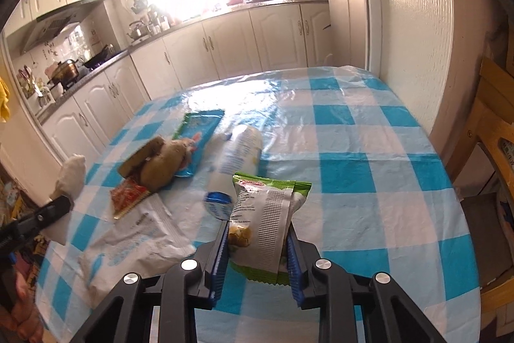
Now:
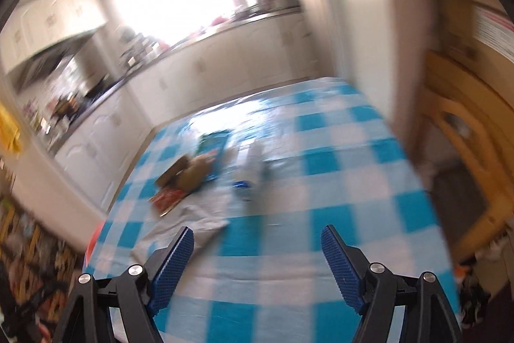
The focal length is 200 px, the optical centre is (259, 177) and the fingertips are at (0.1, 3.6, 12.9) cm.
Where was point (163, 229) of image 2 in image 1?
[114, 238]
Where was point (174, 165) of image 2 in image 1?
[139, 150]
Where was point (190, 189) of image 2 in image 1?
[156, 185]
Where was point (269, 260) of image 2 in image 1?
[252, 324]
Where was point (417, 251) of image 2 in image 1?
[450, 324]
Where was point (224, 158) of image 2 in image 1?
[210, 147]
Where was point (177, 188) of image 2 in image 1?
[139, 183]
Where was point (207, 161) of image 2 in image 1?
[185, 149]
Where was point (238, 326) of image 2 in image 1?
out of view
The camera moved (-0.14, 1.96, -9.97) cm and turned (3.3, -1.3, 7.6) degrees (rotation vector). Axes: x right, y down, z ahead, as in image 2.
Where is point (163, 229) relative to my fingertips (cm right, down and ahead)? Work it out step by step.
Match in image 1: (114, 238)
Lens distortion: too large to triangulate
Depth ≈ 26.7 cm
Right of the camera ≈ -14.3 cm
Down from the camera ≈ 7.7 cm
From the fingertips = (right, down, depth) - fingertips = (-14.3, 7.7, 26.7) - (0.1, 3.6, 12.9) = (-14.4, 4.1, 13.8) cm
Between the fingers? no
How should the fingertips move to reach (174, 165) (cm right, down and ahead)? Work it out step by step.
Match in image 1: (139, 150)
Lens distortion: too large to triangulate
Depth ≈ 32.3 cm
Right of the camera ≈ -14.8 cm
Down from the camera ≈ -2.1 cm
From the fingertips = (right, down, depth) - fingertips = (-14.8, -2.1, 32.3) - (0.1, 3.6, 12.9) = (-14.9, -5.7, 19.4) cm
Between the fingers? no
